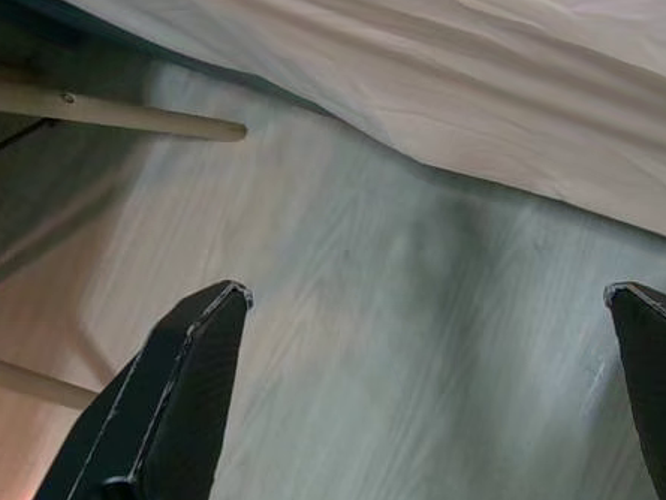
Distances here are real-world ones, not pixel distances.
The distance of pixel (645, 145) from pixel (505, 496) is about 40.5 cm.
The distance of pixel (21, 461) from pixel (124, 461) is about 80.3 cm.
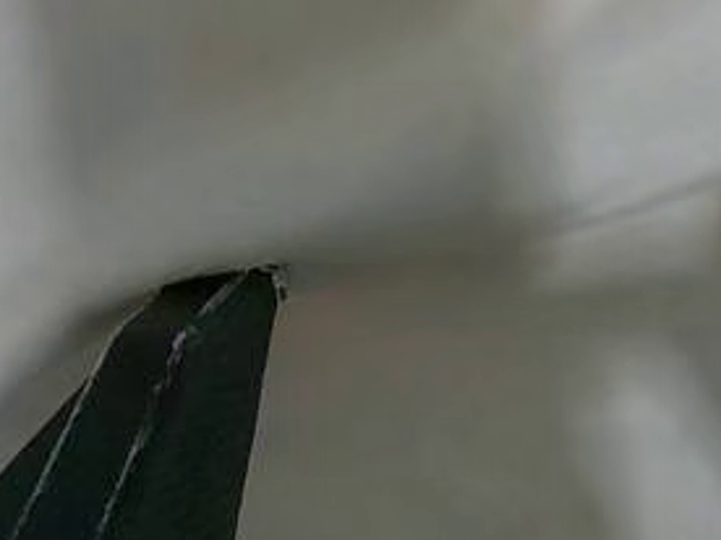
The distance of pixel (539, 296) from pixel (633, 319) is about 1.2 cm.
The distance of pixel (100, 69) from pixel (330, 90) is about 2.0 cm.
